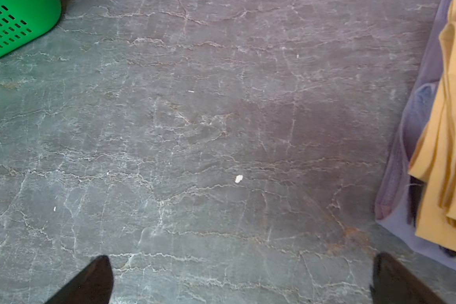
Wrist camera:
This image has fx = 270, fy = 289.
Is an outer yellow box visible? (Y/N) N
